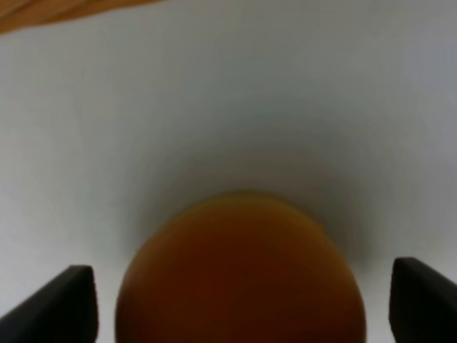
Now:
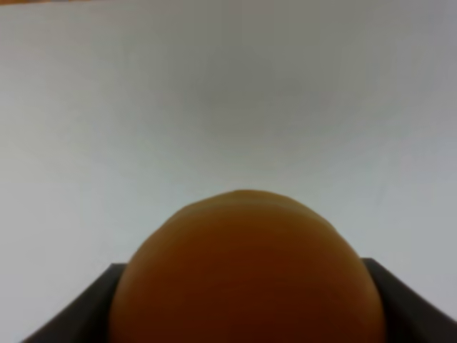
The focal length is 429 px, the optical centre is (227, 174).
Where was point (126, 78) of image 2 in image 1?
[98, 144]
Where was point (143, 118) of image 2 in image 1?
[126, 192]
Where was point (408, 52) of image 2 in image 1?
out of view
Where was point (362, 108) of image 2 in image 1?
[418, 151]
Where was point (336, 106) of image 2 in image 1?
[381, 152]
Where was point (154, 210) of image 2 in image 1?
hidden
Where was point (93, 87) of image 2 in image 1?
[58, 160]
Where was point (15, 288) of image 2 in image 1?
out of view
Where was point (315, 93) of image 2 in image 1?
[349, 137]
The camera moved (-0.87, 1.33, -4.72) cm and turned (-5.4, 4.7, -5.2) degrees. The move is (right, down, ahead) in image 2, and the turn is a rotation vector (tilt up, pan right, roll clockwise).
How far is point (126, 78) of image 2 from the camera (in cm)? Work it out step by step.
Same point in image 1: (98, 144)
Lens distortion: small
Without the rotation = (98, 144) rotated by (5.4, -4.7, 5.2) degrees = (62, 88)
Shift in x = 62 - 126 = -64 px
Pixels from centre = 62 - 227 = -165 px
Depth = (focal length × move right - pixels from centre × move ahead) / shift = (429 × (-0.87) - (-165) × (-4.72)) / (-64) = (-373.23 - 778.8) / (-64) = -1152.03 / (-64) = 18.0 cm
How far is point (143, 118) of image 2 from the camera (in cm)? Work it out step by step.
Same point in image 1: (126, 192)
Lens distortion: small
Without the rotation = (126, 192) rotated by (5.4, -4.7, 5.2) degrees = (88, 140)
Shift in x = 88 - 143 = -55 px
Pixels from centre = 88 - 227 = -139 px
Depth = (focal length × move right - pixels from centre × move ahead) / shift = (429 × (-0.87) - (-139) × (-4.72)) / (-55) = (-373.23 - 656.08) / (-55) = -1029.31 / (-55) = 18.7 cm
